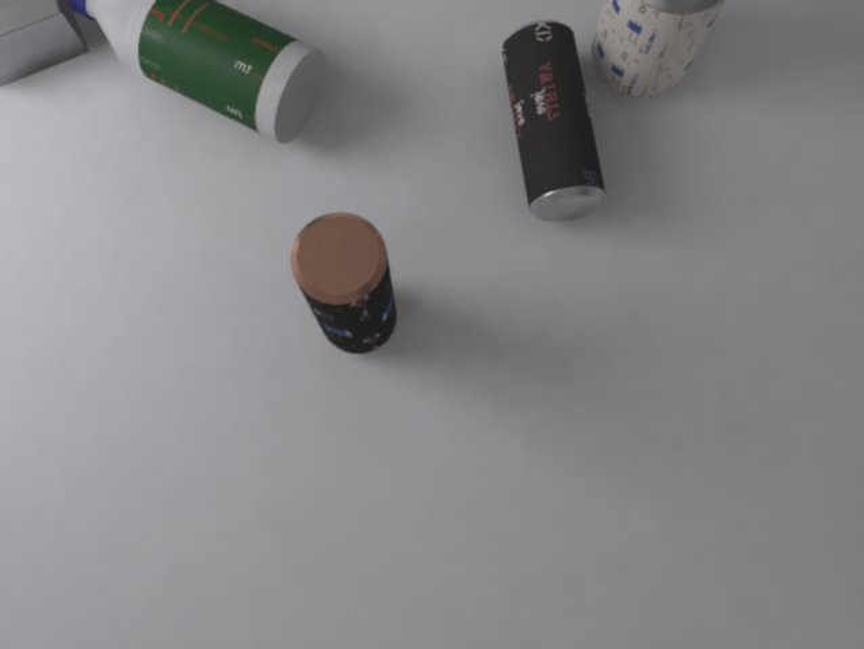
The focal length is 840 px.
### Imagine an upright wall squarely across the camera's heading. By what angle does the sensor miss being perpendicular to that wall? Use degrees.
about 14°

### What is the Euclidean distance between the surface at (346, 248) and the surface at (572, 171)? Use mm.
about 181 millimeters

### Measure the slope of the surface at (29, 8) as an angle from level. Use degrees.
about 0°

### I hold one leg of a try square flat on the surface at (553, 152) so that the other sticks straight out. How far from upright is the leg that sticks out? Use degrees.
about 20°

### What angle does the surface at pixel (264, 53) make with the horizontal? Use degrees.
about 4°

